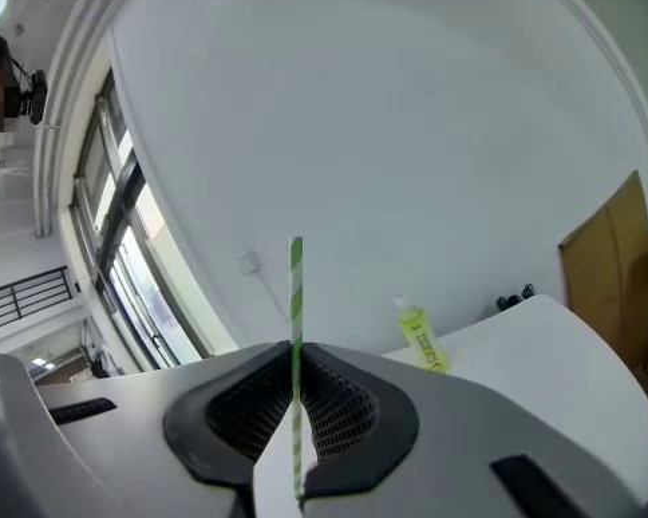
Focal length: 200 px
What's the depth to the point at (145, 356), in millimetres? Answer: 2056 mm
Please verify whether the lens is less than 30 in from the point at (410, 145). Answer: yes
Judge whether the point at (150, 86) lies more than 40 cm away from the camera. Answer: yes
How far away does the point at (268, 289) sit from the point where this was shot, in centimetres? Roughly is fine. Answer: 83 cm
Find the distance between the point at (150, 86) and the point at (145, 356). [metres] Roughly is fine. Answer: 3.17 m
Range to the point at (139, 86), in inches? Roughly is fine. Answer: 29 in
